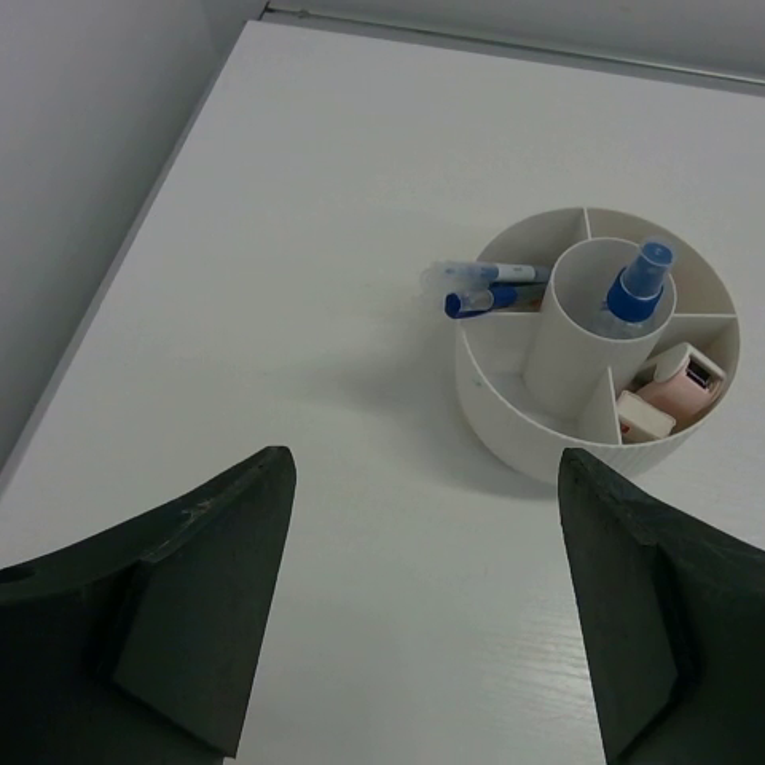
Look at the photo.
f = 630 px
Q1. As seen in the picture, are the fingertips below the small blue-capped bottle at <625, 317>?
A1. Yes.

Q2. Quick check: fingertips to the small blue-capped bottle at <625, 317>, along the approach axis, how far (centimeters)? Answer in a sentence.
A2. Ignoring sideways offset, the small blue-capped bottle at <625, 317> is ahead of the fingertips along the gripper's pointing direction by 13.0 cm.

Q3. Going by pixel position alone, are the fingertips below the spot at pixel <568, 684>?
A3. No.

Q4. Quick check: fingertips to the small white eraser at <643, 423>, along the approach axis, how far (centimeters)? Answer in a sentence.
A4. Ignoring sideways offset, the small white eraser at <643, 423> is ahead of the fingertips along the gripper's pointing direction by 10.2 cm.

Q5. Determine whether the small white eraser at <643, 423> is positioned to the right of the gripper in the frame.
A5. yes

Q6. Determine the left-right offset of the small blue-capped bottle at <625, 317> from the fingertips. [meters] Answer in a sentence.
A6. The side offset from the fingertips to the small blue-capped bottle at <625, 317> works out to 0.090 m to the right.

